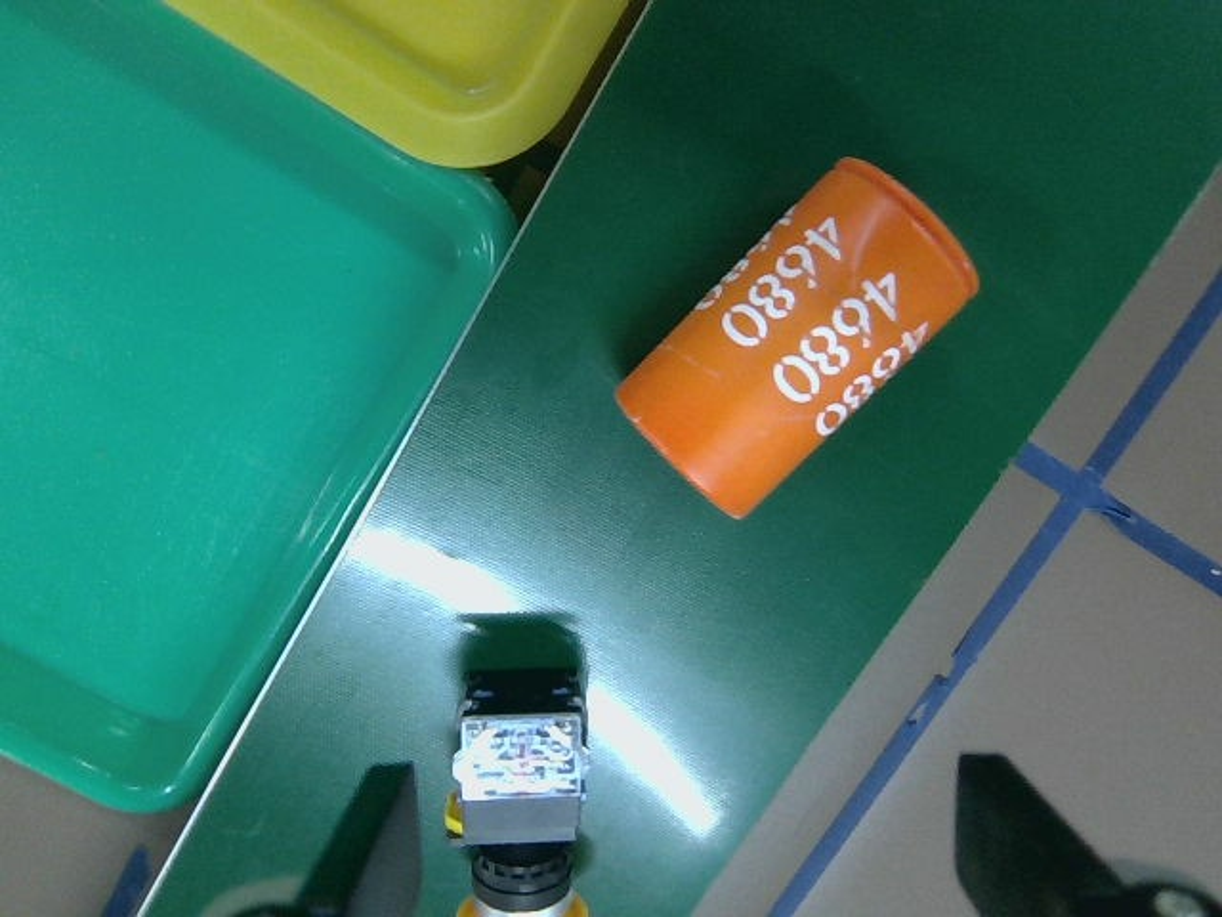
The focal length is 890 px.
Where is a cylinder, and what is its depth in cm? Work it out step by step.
Location: (860, 276)
Endpoints: (671, 463), (927, 206)
Span in pixels = √((927 − 671)² + (463 − 206)²) = 363 px
Actual span ≈ 8.1 cm
Depth = focal length × actual span / span in pixels = 890 × 8.1 / 363 = 19.9 cm
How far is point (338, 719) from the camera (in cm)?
25.7
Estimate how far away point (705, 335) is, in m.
0.210
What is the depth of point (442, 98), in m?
0.267
